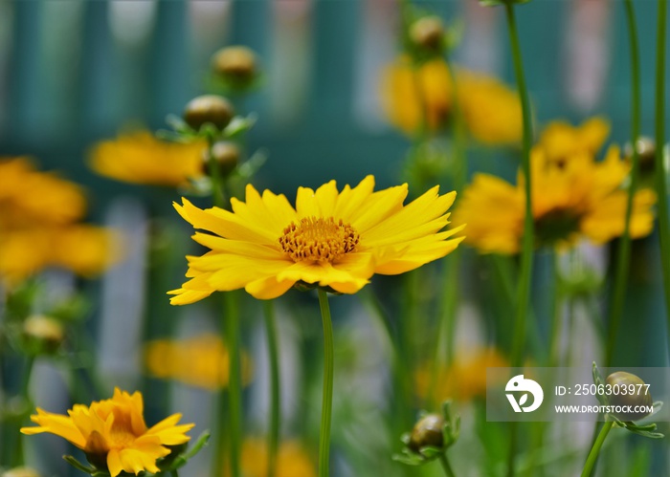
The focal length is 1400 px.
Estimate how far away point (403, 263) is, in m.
0.236
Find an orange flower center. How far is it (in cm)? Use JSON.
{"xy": [319, 239], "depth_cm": 25.7}
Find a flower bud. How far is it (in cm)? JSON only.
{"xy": [209, 112], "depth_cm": 31.2}
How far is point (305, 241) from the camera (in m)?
0.257
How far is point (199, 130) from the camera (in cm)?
31.3
